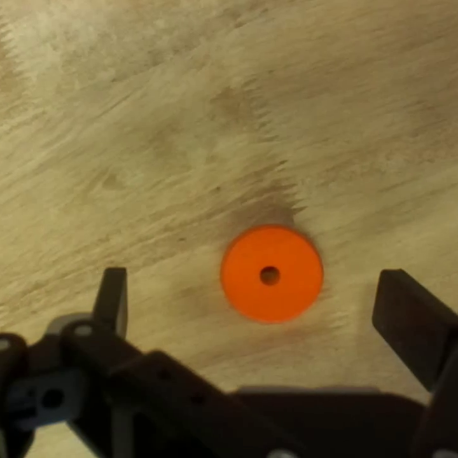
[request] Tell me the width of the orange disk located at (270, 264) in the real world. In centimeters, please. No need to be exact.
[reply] 4 cm
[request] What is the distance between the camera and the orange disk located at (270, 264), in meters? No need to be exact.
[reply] 0.17 m
